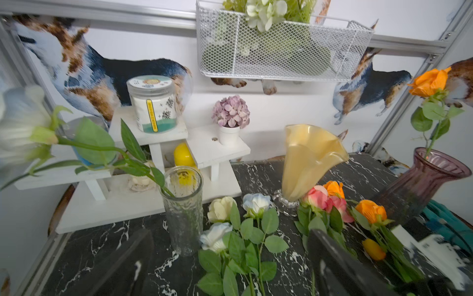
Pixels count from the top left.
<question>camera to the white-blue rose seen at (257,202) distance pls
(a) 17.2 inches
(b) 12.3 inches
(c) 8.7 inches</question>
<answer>(a) 17.2 inches</answer>
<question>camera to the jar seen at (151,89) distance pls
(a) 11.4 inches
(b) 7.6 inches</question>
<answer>(a) 11.4 inches</answer>
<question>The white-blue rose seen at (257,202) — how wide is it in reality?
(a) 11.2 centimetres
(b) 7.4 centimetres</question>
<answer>(b) 7.4 centimetres</answer>
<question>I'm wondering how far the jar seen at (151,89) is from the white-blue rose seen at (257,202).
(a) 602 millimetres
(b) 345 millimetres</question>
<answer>(b) 345 millimetres</answer>
